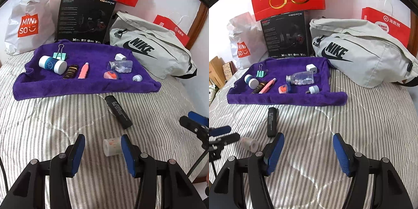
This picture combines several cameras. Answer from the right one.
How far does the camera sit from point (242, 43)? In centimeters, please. 29.1 cm
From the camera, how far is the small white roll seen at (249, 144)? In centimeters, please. 15.6 cm
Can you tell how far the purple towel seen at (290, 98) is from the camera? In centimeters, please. 22.6 cm
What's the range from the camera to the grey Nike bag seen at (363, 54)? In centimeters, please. 22.0 cm
